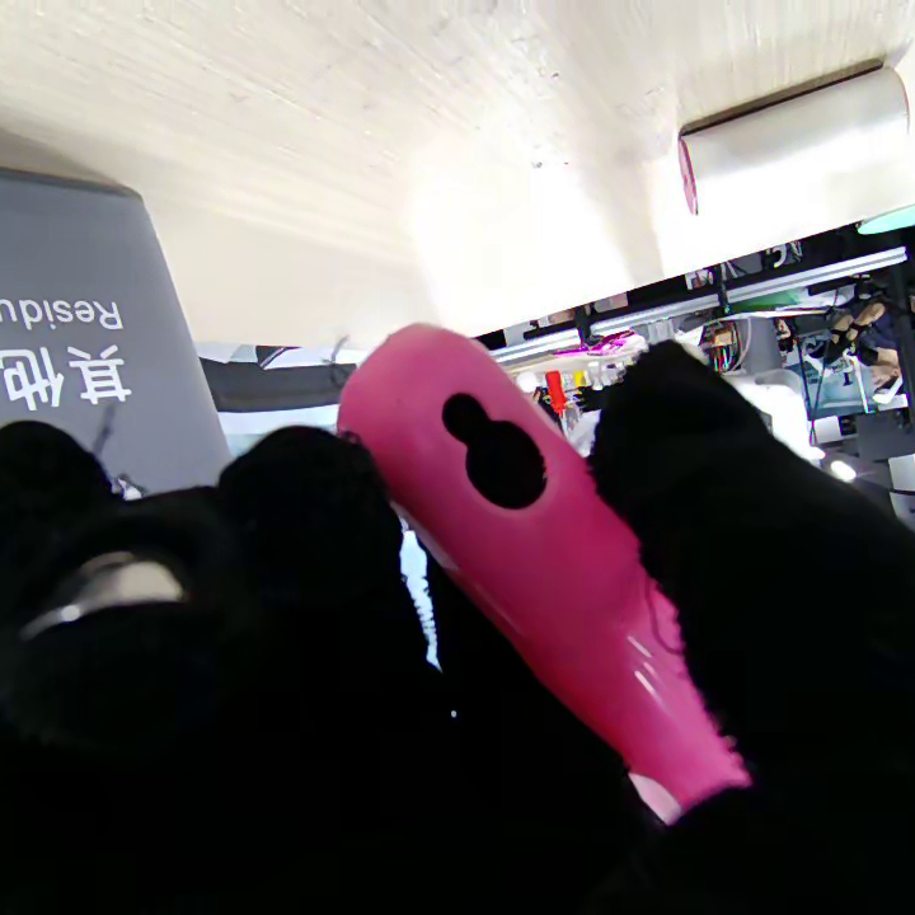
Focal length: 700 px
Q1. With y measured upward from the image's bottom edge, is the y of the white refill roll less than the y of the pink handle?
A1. No.

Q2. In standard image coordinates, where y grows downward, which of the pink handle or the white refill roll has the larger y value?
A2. The pink handle.

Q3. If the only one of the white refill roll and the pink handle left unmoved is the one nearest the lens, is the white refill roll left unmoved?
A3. No.

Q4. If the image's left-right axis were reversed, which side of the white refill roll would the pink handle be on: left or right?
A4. Right.

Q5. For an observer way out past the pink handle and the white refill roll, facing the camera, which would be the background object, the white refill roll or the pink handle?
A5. The pink handle.

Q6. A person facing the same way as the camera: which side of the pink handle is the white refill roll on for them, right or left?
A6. Right.

